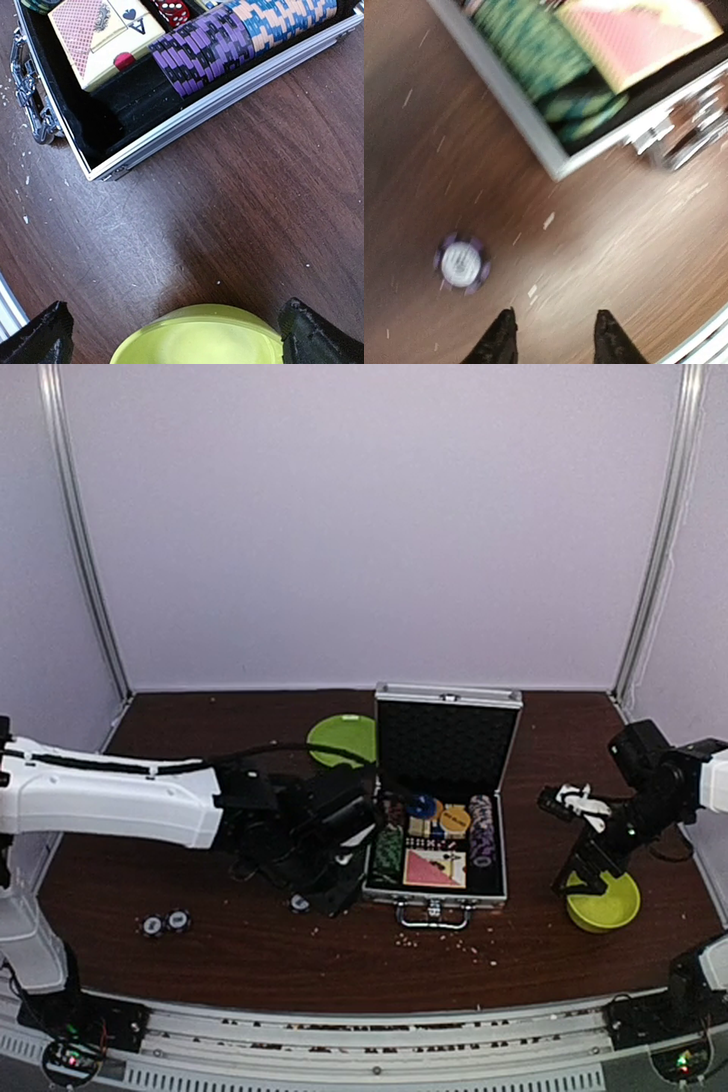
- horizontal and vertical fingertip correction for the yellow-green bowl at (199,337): right 17 mm, down 74 mm
